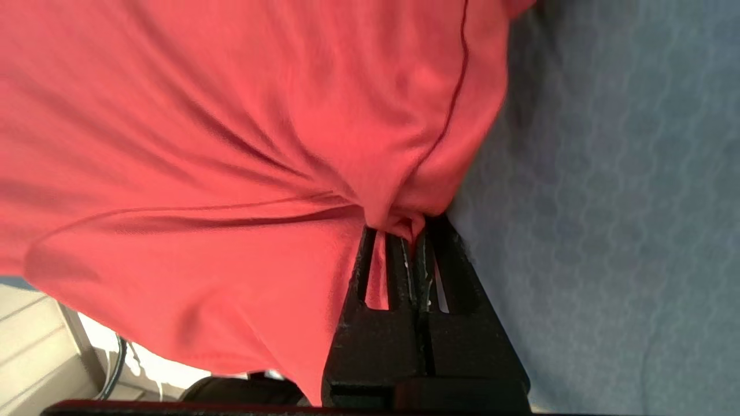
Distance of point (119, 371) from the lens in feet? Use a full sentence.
Point (119, 371) lies at roughly 4.6 feet from the camera.
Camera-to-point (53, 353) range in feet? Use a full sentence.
The z-distance from the camera to point (53, 353) is 4.4 feet.
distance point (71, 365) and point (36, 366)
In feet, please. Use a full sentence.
distance from point (71, 365) to point (36, 366) is roughly 0.4 feet
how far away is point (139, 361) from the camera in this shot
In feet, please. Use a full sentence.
Measured from the camera, point (139, 361) is 4.4 feet away.
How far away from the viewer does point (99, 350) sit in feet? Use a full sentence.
Point (99, 350) sits 4.7 feet from the camera.
